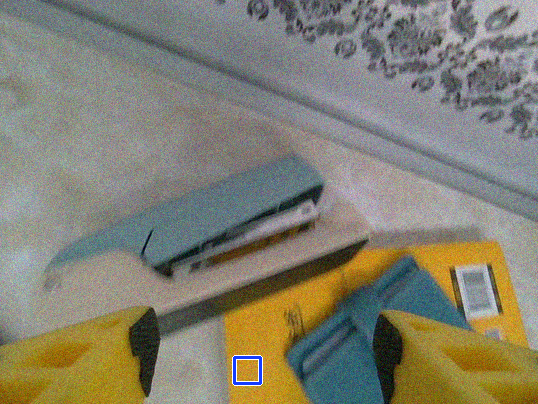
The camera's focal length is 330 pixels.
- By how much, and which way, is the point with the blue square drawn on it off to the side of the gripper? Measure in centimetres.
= left: 1.2
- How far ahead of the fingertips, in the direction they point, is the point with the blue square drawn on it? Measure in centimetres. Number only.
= 4.9
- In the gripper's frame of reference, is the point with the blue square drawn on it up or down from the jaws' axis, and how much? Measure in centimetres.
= down: 8.5
